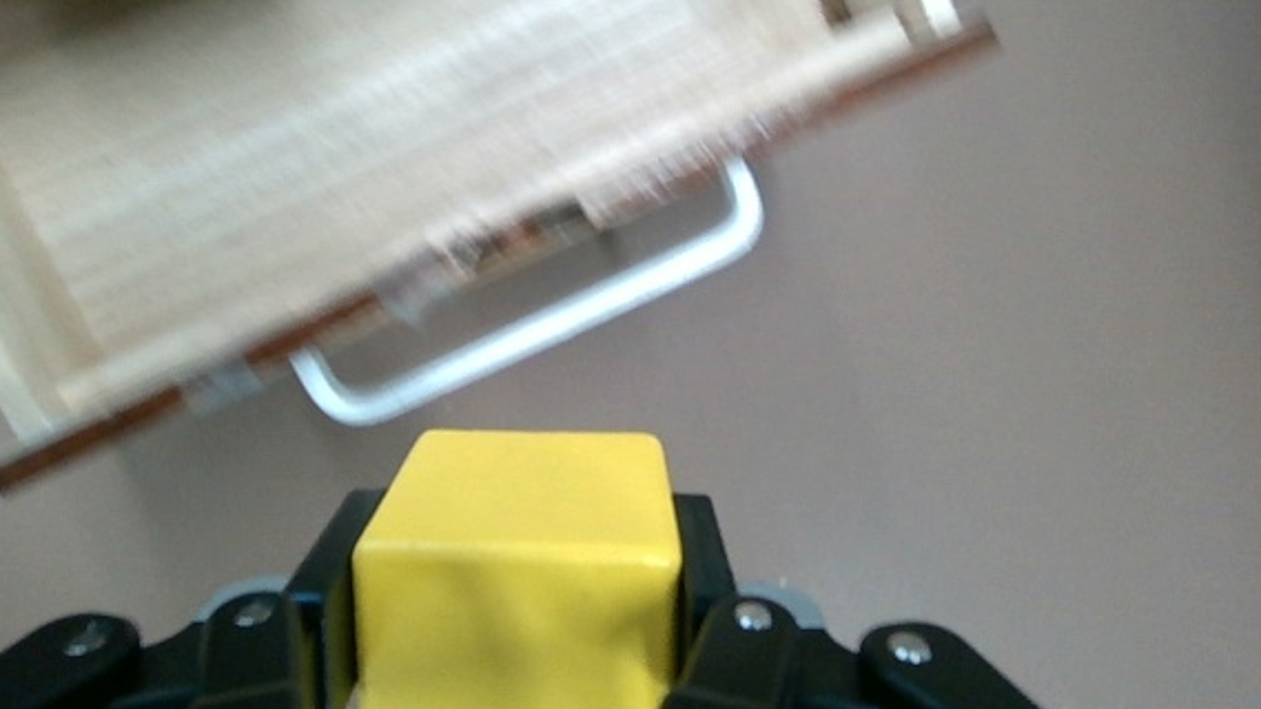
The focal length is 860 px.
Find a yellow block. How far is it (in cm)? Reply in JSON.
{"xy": [519, 559], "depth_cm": 12.9}
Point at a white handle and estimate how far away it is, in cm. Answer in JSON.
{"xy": [725, 242], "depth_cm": 31.5}
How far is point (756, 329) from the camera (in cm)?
46.0
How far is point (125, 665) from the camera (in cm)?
10.5
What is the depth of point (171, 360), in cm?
25.8
